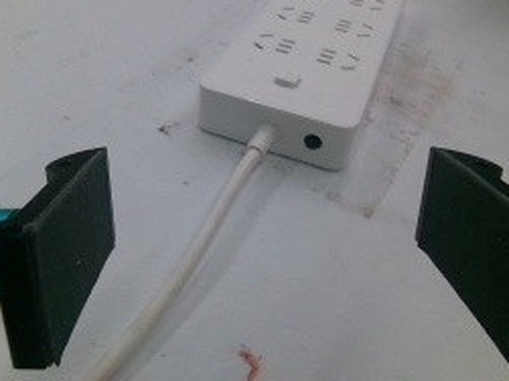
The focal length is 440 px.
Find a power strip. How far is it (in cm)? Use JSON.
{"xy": [291, 80], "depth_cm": 23.4}
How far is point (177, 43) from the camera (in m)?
0.32
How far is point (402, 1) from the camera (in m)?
0.32
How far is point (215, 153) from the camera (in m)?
0.24
